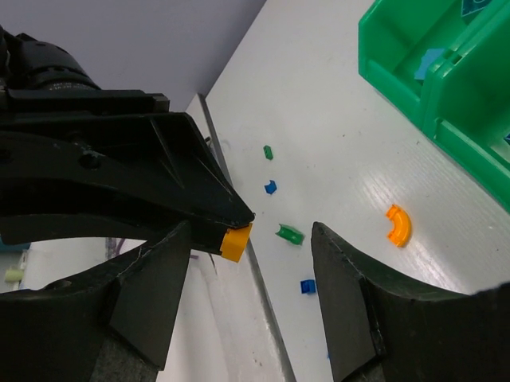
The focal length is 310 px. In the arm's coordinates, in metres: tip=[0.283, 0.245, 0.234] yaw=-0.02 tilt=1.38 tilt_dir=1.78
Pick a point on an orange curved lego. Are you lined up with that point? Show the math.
Orange curved lego: pixel (399, 236)
Spot straight below the gripper: (445, 271)
Offset right in the picture ≈ -0.034 m
Offset up in the picture ≈ 0.037 m
Picture right, in the arm's axes = (cos(yaw), sin(yaw)) = (cos(-0.02), sin(-0.02)) = (1.000, -0.020)
Picture up, in the arm's axes = (-sin(yaw), cos(yaw)) = (0.020, 1.000)
Move = offset right × picture right + offset up × picture up = -0.034 × (1.000, -0.020) + 0.037 × (0.020, 1.000) = (-0.033, 0.038) m
New position = tip + move = (0.283, 0.245) + (-0.033, 0.038) = (0.250, 0.283) m
Length of the move = √((-0.033)² + 0.038²) = 0.050 m
Lined up (within 0.02 m)? 0.050 ≥ 0.02, so no
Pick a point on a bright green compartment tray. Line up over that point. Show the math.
Bright green compartment tray: pixel (459, 107)
Spot straight below the gripper: (445, 271)
Offset right in the picture ≈ 0.055 m
Offset up in the picture ≈ 0.128 m
Picture right, in the arm's axes = (cos(yaw), sin(yaw)) = (cos(-0.02), sin(-0.02)) = (1.000, -0.020)
Picture up, in the arm's axes = (-sin(yaw), cos(yaw)) = (0.020, 1.000)
Move = offset right × picture right + offset up × picture up = 0.055 × (1.000, -0.020) + 0.128 × (0.020, 1.000) = (0.058, 0.127) m
New position = tip + move = (0.283, 0.245) + (0.058, 0.127) = (0.341, 0.372) m
Length of the move = √(0.058² + 0.127²) = 0.140 m
Already lined up (within 0.02 m)? 0.140 ≥ 0.02, so no
